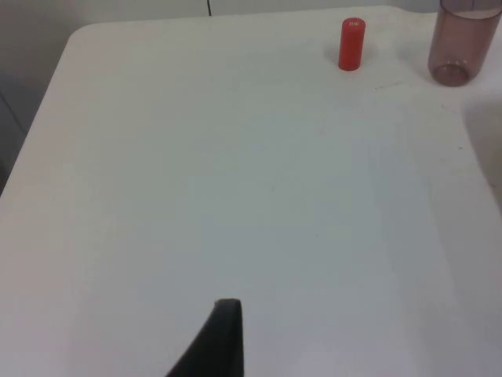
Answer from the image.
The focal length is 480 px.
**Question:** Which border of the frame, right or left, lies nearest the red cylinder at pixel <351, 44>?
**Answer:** Right

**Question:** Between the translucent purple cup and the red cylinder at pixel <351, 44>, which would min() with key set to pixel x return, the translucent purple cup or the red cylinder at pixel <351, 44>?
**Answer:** The red cylinder

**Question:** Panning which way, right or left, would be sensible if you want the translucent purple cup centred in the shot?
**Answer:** Right

